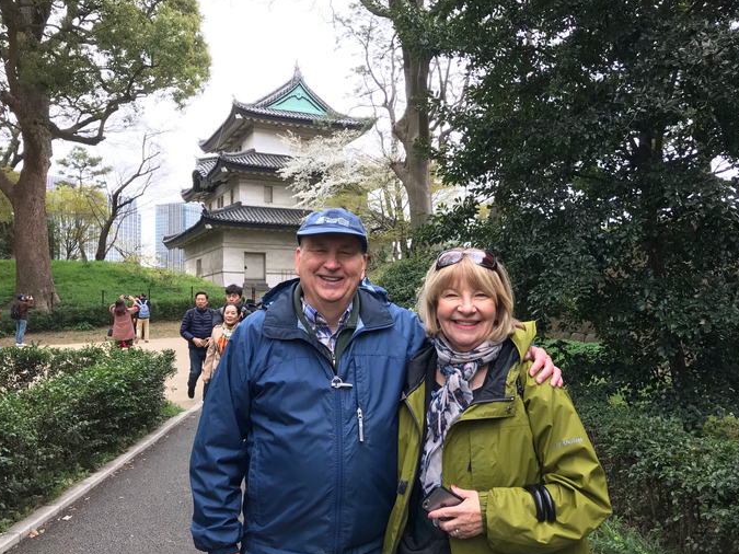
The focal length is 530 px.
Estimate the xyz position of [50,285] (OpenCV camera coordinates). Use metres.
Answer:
(-12.64, 0.33, 20.63)

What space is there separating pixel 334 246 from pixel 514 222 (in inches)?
107

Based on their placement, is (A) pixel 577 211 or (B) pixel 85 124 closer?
(A) pixel 577 211

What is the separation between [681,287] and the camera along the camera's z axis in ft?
12.9

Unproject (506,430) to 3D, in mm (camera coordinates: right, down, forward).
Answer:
(418, 471, 1637)

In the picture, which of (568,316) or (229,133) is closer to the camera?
(568,316)

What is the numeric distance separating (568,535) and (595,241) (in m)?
2.78

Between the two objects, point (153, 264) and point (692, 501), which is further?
point (153, 264)

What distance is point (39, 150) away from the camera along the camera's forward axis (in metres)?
18.8

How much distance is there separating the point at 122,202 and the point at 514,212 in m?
34.3

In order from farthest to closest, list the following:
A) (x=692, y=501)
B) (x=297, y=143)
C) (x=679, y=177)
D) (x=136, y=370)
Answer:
1. (x=297, y=143)
2. (x=136, y=370)
3. (x=679, y=177)
4. (x=692, y=501)

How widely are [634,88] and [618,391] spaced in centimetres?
237

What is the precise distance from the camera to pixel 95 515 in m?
4.40

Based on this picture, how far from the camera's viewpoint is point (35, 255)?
1977 cm

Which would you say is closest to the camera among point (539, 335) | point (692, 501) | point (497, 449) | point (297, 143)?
point (497, 449)

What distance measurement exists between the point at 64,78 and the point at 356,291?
16899 millimetres

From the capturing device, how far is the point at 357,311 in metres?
2.05

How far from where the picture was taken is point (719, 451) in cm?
302

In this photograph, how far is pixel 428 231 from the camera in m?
5.19

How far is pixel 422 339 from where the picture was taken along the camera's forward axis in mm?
2078

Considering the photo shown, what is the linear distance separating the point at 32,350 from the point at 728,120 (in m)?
9.49

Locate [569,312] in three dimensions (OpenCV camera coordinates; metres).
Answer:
(1.80, 0.32, 4.84)

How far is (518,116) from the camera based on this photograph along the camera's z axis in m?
4.63
